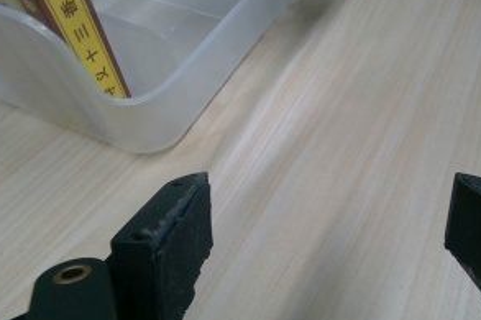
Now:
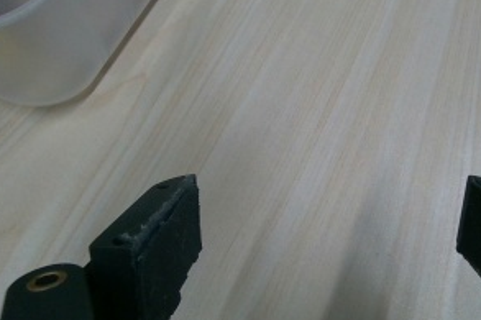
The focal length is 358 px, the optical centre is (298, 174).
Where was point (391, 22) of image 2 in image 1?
[418, 101]
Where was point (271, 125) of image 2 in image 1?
[320, 177]
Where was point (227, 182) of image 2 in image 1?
[284, 220]
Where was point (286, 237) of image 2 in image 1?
[329, 266]
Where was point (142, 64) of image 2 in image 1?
[221, 123]
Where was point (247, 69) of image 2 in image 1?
[302, 132]
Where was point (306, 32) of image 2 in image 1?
[349, 105]
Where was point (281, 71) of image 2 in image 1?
[329, 135]
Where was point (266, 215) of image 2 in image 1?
[314, 248]
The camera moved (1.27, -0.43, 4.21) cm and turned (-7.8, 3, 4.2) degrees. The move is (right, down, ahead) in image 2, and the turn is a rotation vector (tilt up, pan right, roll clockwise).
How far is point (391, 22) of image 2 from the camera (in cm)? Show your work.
Same point in image 1: (418, 101)
Lens distortion: small
Corrected for the turn = (418, 101) rotated by (7.8, -3, -4.2) degrees = (394, 42)
Disparity in y = 42 − 22 = 20 px
Pixels from centre = 42 − 174 = -132 px
Depth = (focal length × move down − pixels from centre × move ahead) ÷ disparity = (358 × (-0.43) − (-132) × 4.21) ÷ 20 = (-153.94 − (-555.72)) ÷ 20 = 401.78 ÷ 20 = 20.1 cm
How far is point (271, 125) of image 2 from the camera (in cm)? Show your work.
Same point in image 1: (320, 177)
Lens distortion: small
Corrected for the turn = (320, 177) rotated by (7.8, -3, -4.2) degrees = (300, 127)
Disparity in x = 300 − 271 = 29 px
Pixels from centre = 300 − 298 = 2 px
Depth = (focal length × move right − pixels from centre × move ahead) ÷ disparity = (358 × 1.27 − 2 × 4.21) ÷ 29 = (454.66 − 8.42) ÷ 29 = 446.24 ÷ 29 = 15.4 cm
